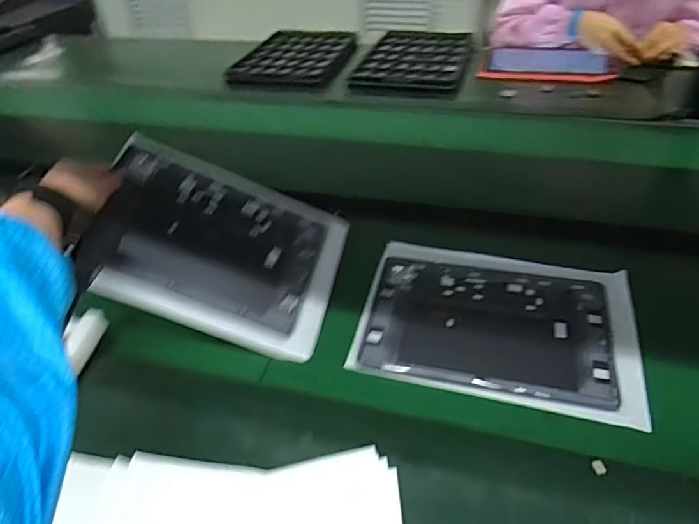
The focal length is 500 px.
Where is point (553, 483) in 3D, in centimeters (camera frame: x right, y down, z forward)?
(17.1, 18.5, 41.9)

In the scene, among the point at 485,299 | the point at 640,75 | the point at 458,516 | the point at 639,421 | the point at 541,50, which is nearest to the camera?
the point at 458,516

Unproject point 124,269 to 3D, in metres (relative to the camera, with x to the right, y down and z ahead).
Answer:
(-0.224, 0.007, 0.499)

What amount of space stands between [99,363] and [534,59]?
1.085 m

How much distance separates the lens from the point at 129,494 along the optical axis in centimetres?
43.1

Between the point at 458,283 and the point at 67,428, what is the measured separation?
444 mm

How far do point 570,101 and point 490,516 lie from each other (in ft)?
2.768

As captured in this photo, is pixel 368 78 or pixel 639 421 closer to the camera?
pixel 639 421

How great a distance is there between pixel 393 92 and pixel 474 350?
680 millimetres

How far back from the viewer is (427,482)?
1.388 ft

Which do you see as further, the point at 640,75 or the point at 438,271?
the point at 640,75

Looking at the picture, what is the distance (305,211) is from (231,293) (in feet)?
0.503

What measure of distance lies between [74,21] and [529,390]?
7.373ft

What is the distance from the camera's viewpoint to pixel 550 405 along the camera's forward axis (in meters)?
0.480

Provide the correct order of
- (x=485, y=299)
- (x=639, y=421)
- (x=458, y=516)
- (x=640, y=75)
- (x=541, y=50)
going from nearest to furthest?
1. (x=458, y=516)
2. (x=639, y=421)
3. (x=485, y=299)
4. (x=640, y=75)
5. (x=541, y=50)

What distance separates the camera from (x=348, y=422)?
473 mm

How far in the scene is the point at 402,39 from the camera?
4.090ft

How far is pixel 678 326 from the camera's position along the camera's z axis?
1.859 ft

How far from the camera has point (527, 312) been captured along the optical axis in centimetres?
57.2

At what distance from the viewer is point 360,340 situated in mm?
551

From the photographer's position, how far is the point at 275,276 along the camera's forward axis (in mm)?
592

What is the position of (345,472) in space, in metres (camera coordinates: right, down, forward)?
(-0.004, 0.184, 0.438)

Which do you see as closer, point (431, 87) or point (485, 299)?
point (485, 299)
